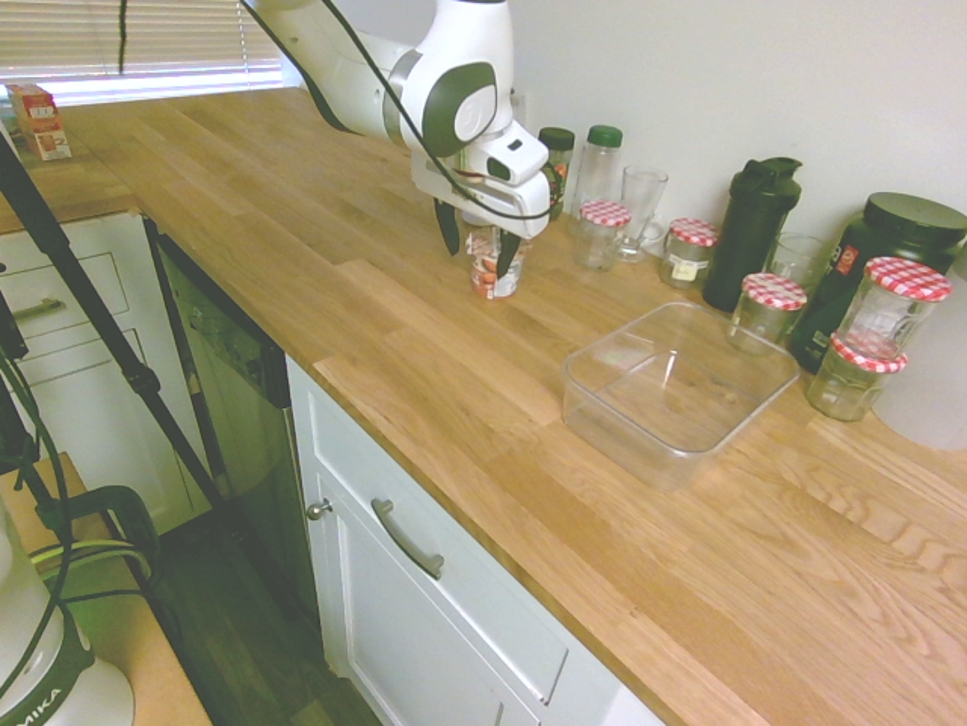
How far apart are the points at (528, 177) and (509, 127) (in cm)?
6.0
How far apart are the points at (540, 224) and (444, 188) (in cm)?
13.9
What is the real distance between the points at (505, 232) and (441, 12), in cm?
26.0
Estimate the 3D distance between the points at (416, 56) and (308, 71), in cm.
10.4
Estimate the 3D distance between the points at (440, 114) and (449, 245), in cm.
30.3
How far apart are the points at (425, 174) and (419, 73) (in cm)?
23.1
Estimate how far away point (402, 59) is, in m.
0.539
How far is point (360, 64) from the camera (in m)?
0.553
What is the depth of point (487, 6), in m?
0.550
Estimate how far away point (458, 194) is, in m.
0.742
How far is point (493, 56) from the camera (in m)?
0.578
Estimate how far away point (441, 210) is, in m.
0.795
